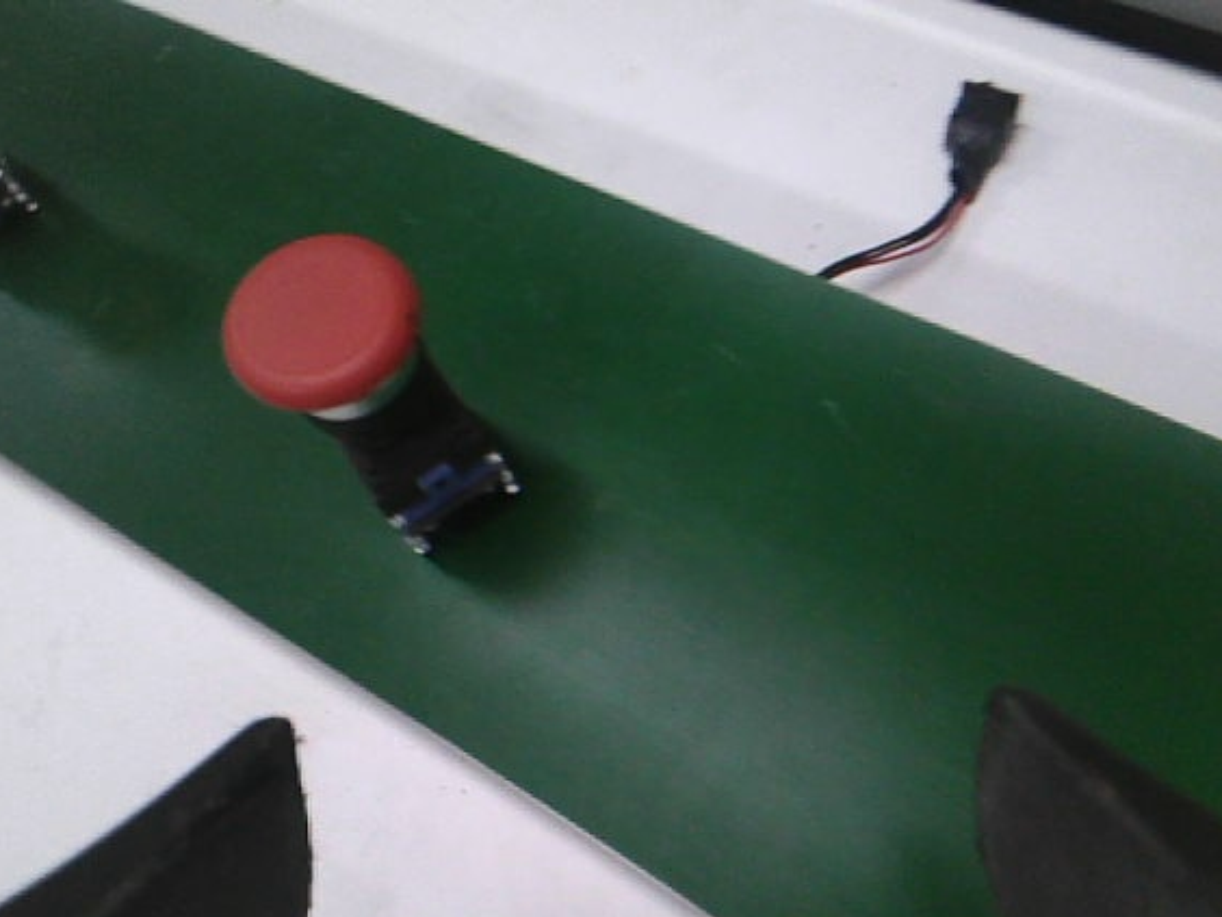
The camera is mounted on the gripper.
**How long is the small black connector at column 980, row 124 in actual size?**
1.4 inches

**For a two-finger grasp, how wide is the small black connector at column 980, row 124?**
0.8 inches

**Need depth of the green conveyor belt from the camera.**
9.8 inches

